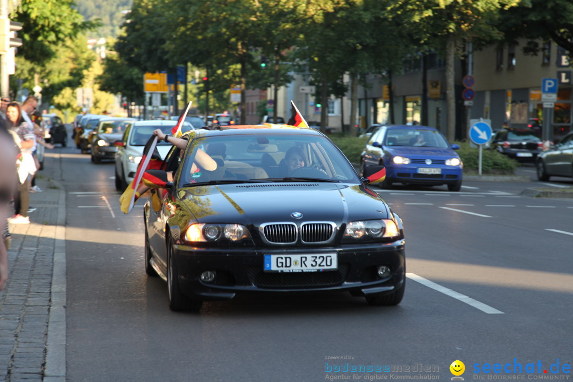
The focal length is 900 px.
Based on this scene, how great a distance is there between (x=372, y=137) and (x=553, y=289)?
53.3 feet

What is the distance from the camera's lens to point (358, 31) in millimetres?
35844

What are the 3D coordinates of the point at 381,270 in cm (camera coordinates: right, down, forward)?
(70, 59, 666)

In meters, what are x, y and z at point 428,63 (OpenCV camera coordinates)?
(10.10, -9.04, 64.19)

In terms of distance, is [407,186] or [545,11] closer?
[407,186]

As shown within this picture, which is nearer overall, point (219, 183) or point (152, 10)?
point (219, 183)

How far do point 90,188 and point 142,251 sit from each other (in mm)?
11462

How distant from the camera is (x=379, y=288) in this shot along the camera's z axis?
6680mm

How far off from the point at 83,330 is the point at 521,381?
305cm

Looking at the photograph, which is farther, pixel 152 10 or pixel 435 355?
pixel 152 10

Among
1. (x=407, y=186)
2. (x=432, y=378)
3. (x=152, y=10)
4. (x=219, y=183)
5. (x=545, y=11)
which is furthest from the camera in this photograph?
(x=152, y=10)

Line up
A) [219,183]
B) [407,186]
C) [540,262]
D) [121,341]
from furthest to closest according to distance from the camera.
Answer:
[407,186]
[540,262]
[219,183]
[121,341]

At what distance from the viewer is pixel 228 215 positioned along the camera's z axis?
6.47m

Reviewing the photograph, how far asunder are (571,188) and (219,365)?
1836 centimetres

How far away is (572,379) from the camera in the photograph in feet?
16.0

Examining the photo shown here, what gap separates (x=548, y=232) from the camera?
12.6 m

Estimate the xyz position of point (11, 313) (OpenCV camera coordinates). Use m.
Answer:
(-2.05, 0.92, 6.73)

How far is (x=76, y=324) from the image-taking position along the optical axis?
256 inches

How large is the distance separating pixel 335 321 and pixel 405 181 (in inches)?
595

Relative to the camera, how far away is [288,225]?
21.0 feet

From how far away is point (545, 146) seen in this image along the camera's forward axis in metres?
34.8

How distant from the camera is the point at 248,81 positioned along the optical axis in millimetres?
59531

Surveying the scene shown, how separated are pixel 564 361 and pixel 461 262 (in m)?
4.26
